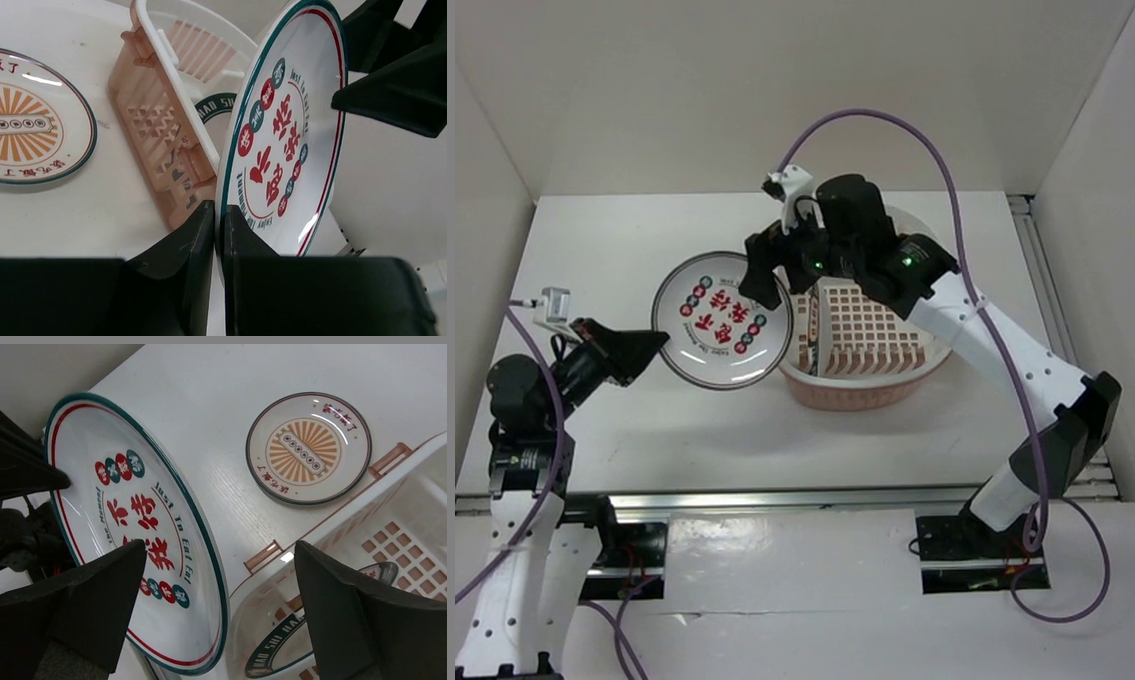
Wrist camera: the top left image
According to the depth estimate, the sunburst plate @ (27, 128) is 393 mm from the camera.
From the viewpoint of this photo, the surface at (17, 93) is 408 mm away.
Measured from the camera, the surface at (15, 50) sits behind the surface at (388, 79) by 243 mm.
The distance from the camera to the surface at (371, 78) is 202 mm.
